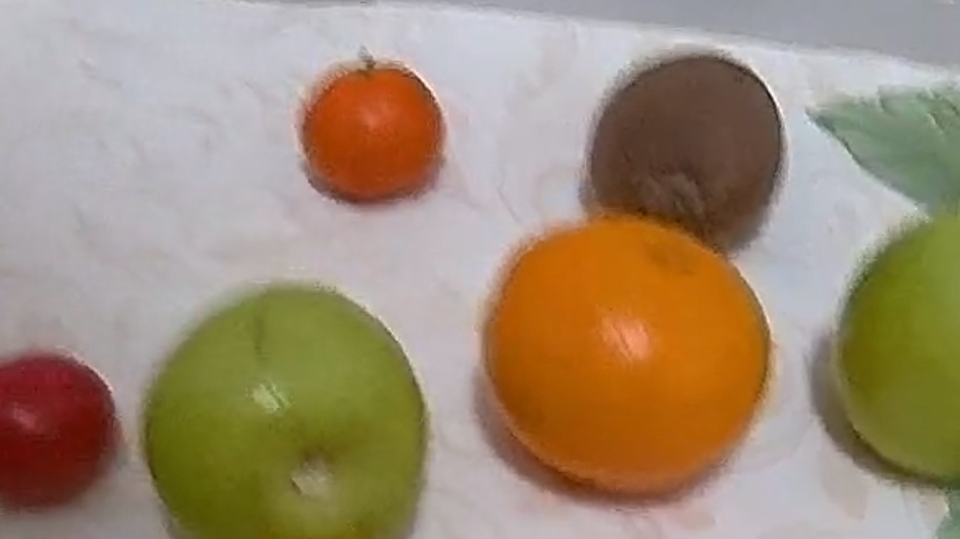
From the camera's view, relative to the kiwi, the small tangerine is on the left.
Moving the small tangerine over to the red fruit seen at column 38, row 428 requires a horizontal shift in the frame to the left.
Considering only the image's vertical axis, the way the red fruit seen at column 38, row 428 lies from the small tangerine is down.
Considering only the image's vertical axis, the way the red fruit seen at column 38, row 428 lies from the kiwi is down.
